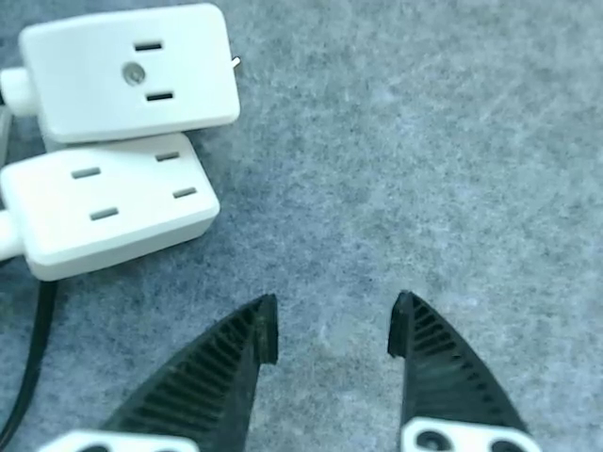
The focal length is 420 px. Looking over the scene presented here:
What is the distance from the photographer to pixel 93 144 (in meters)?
0.123

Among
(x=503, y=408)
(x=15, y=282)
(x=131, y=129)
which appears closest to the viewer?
(x=503, y=408)

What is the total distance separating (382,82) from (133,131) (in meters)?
0.093

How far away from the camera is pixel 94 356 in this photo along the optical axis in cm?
15.1

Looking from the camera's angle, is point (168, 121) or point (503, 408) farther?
point (168, 121)

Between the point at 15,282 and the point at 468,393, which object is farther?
the point at 15,282

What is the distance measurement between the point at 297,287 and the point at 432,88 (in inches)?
3.66

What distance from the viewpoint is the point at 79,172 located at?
11.9 centimetres

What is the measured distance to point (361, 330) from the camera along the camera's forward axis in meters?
0.159

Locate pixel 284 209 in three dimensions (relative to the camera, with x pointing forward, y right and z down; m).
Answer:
(0.160, -0.011, -0.006)

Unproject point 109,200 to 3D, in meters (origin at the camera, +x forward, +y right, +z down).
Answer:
(0.119, -0.057, -0.007)

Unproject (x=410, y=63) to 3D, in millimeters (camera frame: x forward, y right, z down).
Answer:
(165, 37, -63)

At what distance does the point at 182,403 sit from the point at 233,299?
7.2 centimetres

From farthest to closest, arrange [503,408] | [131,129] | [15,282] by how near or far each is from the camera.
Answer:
[15,282], [131,129], [503,408]

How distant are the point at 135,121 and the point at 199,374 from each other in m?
0.072

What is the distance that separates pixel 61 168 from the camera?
117 mm

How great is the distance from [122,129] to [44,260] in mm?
41

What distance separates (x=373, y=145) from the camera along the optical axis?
16.3cm

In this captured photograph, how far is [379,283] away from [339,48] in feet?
0.299

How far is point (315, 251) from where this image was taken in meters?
0.160

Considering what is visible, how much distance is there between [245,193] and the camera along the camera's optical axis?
0.520ft

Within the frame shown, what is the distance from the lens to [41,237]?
0.111 metres
